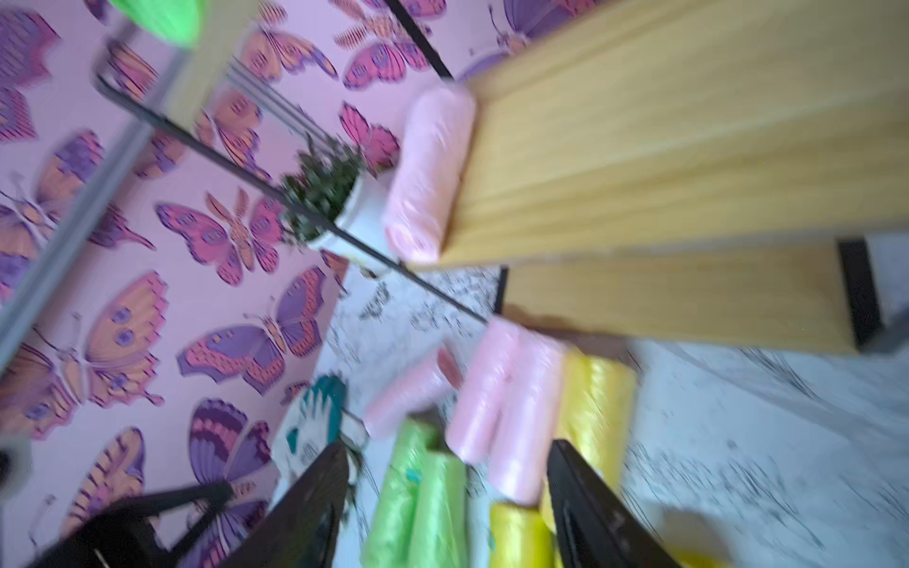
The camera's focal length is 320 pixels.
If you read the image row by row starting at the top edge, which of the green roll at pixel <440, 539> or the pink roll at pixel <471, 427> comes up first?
the pink roll
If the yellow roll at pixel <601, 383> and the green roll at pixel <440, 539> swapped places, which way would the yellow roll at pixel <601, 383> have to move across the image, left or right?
left
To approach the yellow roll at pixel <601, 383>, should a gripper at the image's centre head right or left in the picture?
right
